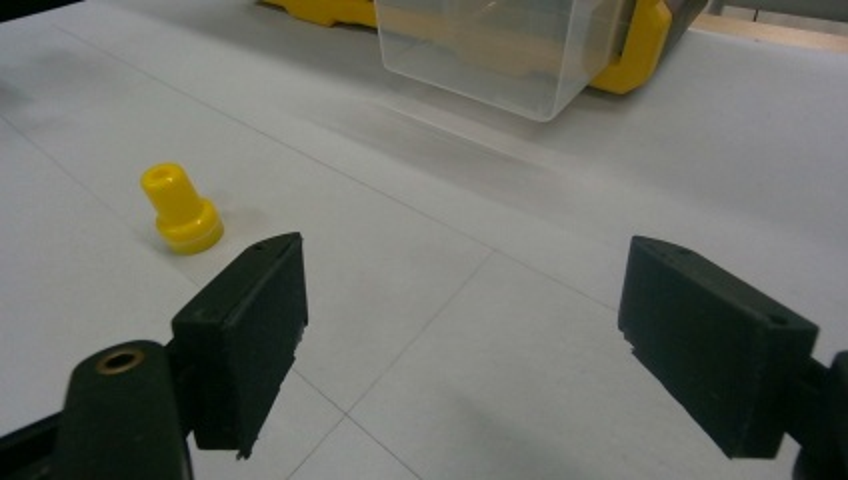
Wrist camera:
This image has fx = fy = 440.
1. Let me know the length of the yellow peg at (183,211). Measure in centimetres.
I make the yellow peg at (183,211) about 4.1 centimetres.
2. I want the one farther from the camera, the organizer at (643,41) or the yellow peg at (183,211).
Probably the organizer.
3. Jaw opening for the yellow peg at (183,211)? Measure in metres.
Just about 0.021 metres.
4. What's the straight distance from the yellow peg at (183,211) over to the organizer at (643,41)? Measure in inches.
Approximately 9.9 inches.
